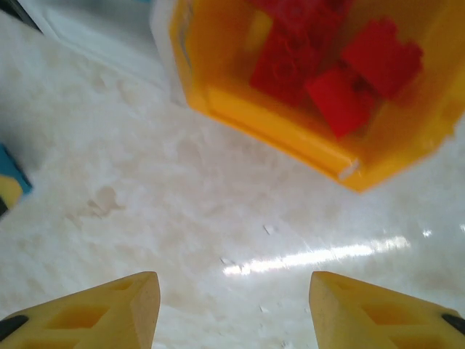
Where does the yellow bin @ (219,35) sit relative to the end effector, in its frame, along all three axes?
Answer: 7 mm left, 74 mm up, 97 mm forward
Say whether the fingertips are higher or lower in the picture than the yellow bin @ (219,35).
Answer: lower
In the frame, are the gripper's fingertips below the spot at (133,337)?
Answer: no
